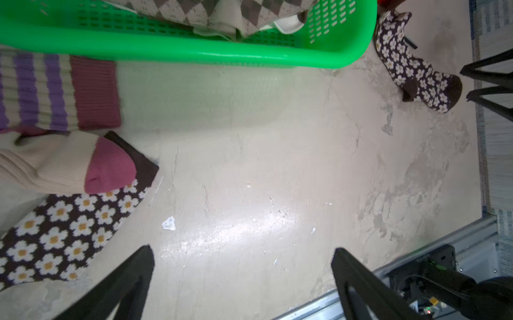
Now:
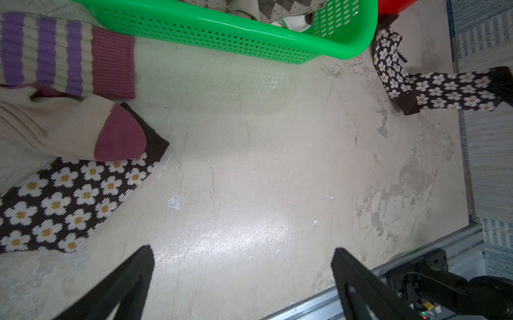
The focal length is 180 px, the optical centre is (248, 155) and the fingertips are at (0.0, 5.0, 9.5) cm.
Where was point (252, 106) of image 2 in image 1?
[244, 118]
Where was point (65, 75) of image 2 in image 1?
[49, 110]
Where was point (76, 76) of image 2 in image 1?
[60, 110]
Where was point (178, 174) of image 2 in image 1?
[171, 196]
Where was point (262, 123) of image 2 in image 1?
[255, 136]
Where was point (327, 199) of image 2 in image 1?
[326, 206]
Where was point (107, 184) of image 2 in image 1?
[101, 213]
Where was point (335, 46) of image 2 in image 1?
[326, 57]
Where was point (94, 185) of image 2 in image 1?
[89, 215]
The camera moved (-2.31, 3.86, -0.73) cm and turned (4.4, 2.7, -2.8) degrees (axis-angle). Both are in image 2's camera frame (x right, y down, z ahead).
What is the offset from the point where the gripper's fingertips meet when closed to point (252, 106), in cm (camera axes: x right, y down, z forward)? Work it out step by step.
Same point in image 1: (244, 118)
Lens distortion: small
Corrected for the turn = (244, 118) rotated by (-4.4, -2.7, 2.8) degrees = (237, 132)
Parallax in y = 132 - 106 = 26 px
Pixels from centre = 132 - 155 = -23 px
Depth = (focal length · move down - pixels from centre · move ahead) / parallax = (180 · 3.86 - (-23) · (-0.73)) / 26 = (694.8 - 16.79) / 26 = 678.01 / 26 = 26.1 cm
Right of the camera ≈ 0.6 cm
Down from the camera ≈ -6.7 cm
Offset = (right, down, depth) - fingertips = (0.6, -6.7, 26.1) - (0.0, 5.0, 9.5) = (0.6, -11.7, 16.6) cm
Is that point where the fingertips would close? no
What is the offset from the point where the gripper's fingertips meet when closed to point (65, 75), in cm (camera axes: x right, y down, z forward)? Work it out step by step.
Same point in image 1: (49, 110)
Lens distortion: small
Corrected for the turn = (49, 110) rotated by (-4.4, -2.7, 2.8) degrees = (35, 112)
Parallax in y = 112 - 75 = 37 px
Pixels from centre = 112 - 155 = -43 px
Depth = (focal length · move down - pixels from centre · move ahead) / parallax = (180 · 3.86 - (-43) · (-0.73)) / 37 = (694.8 - 31.39) / 37 = 663.41 / 37 = 17.9 cm
Right of the camera ≈ -18.2 cm
Down from the camera ≈ -7.5 cm
Offset = (right, down, depth) - fingertips = (-18.2, -7.5, 17.9) - (0.0, 5.0, 9.5) = (-18.2, -12.5, 8.4) cm
Is that point where the fingertips would close? no
